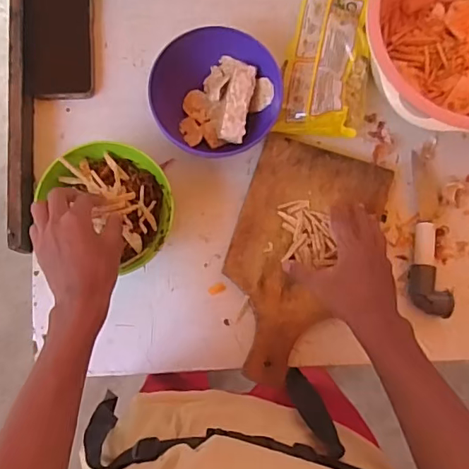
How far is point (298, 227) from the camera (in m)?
0.62
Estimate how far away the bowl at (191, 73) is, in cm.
61.4
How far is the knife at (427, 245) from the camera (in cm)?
62.0
